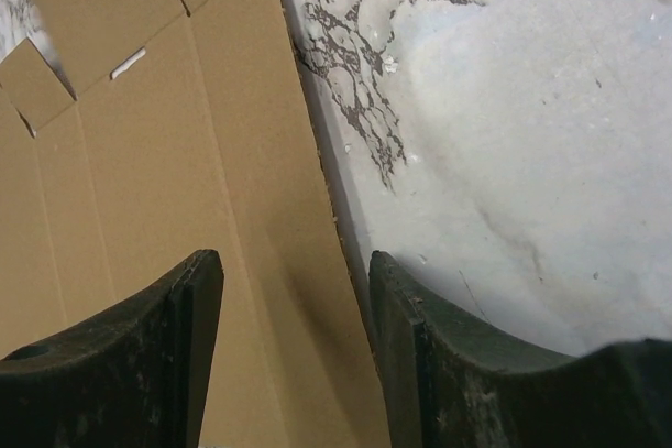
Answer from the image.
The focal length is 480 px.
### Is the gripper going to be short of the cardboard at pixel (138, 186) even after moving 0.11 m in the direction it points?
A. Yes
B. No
B.

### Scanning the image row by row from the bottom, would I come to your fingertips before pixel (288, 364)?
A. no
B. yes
A.

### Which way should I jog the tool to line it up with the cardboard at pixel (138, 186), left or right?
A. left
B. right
A.

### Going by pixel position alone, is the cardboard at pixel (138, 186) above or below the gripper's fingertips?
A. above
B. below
A.

